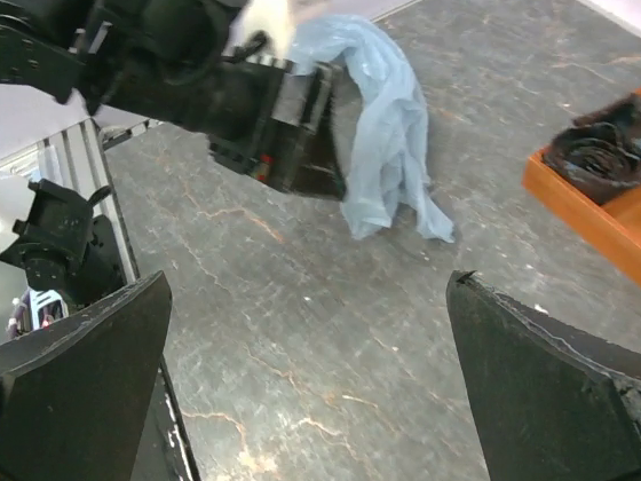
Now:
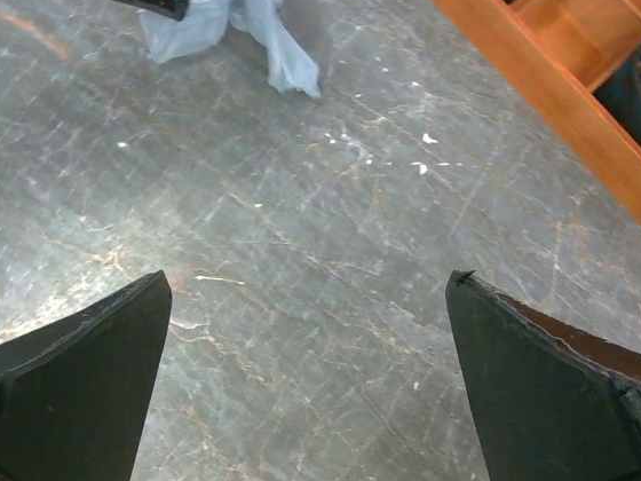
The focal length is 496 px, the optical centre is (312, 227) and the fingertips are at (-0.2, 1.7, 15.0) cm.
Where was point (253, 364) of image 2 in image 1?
[377, 473]
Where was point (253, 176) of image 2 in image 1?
[393, 327]
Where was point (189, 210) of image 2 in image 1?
[345, 346]
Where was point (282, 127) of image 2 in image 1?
[419, 293]
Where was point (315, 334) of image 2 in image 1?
[431, 458]
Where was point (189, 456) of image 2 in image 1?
out of view
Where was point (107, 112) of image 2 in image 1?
[300, 277]
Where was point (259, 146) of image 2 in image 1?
[400, 305]
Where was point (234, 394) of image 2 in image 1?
out of view
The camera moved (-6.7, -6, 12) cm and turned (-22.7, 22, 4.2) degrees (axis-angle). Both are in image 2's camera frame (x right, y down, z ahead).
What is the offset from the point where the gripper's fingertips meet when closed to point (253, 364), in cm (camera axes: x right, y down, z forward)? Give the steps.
Match in image 1: (377, 473)
Lens distortion: small
Corrected for the turn = (377, 473) rotated by (22.7, -22, -4.2) degrees = (194, 261)
Parallax in y = 261 - 364 = -103 px
Pixels from centre = 261 - 227 = 34 px
Depth = (focal length * move down - pixels from centre * move ahead) / parallax = (496 * (-6) - 34 * 12) / (-103) = (-2976 - 408) / (-103) = -3384 / (-103) = 32.9 cm
Right of the camera = (x - centre x) * depth / focal length = (253 - 312) * 32.9 / 496 = -3.9 cm
Down from the camera = (y - centre y) * depth / focal length = (364 - 227) * 32.9 / 496 = 9.1 cm
Offset = (right, down, depth) - fingertips = (-3.9, 9.1, 32.9) - (-0.2, 1.7, 15.0) = (-3.7, 7.4, 17.9) cm
Is that point where the fingertips would close? no
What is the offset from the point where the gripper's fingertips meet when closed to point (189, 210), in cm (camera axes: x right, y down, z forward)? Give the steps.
Match in image 1: (345, 346)
Lens distortion: small
Corrected for the turn = (345, 346) rotated by (22.7, -22, -4.2) degrees = (149, 150)
Parallax in y = 150 - 210 = -60 px
Pixels from centre = 150 - 227 = -77 px
Depth = (focal length * move down - pixels from centre * move ahead) / parallax = (496 * (-6) - (-77) * 12) / (-60) = (-2976 - (-924)) / (-60) = -2052 / (-60) = 34.2 cm
Right of the camera = (x - centre x) * depth / focal length = (189 - 312) * 34.2 / 496 = -8.5 cm
Down from the camera = (y - centre y) * depth / focal length = (210 - 227) * 34.2 / 496 = -1.2 cm
Offset = (right, down, depth) - fingertips = (-8.5, -1.2, 34.2) - (-0.2, 1.7, 15.0) = (-8.3, -2.9, 19.2) cm
Is that point where the fingertips would close? no
